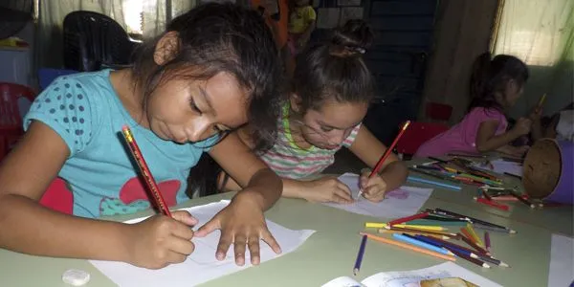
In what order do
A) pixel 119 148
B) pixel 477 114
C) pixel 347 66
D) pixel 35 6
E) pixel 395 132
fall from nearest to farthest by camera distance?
pixel 119 148 < pixel 347 66 < pixel 477 114 < pixel 35 6 < pixel 395 132

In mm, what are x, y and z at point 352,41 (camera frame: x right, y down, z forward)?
(176, -274, 1125)

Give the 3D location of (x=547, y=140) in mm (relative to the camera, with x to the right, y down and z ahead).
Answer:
(672, -9, 1078)

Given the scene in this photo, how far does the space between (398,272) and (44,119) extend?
1.89ft

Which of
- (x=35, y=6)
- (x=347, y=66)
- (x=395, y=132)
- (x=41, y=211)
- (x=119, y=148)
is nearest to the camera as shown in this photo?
(x=41, y=211)

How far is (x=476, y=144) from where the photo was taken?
6.54 feet

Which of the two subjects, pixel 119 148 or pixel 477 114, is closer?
pixel 119 148

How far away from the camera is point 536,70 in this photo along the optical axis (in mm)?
3266

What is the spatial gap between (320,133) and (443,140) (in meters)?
1.13

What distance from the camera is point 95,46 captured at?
2127mm

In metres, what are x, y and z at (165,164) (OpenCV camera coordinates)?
(-0.26, 0.04, 0.91)

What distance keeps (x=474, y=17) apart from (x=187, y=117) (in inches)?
141

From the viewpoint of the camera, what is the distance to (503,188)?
3.79 feet

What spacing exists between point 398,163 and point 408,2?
2916 mm

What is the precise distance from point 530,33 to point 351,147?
2.70m

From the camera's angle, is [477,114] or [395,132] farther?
[395,132]

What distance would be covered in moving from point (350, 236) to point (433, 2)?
3416 mm

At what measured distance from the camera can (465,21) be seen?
3.66 metres

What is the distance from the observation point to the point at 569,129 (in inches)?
95.3

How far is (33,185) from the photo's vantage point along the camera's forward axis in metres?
0.60

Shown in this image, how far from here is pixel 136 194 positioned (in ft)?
2.90

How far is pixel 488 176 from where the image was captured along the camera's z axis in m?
1.28
